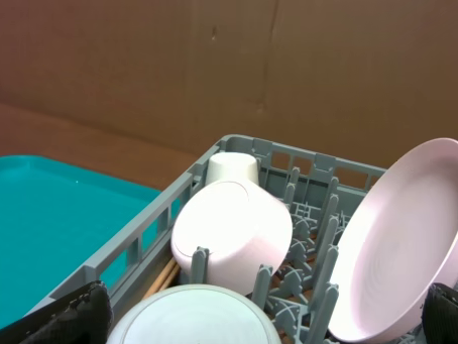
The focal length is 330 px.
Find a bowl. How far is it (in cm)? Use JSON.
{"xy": [233, 220], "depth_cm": 28.8}
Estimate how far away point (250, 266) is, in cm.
27.4
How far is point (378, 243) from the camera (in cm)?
34.3
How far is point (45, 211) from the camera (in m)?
0.407
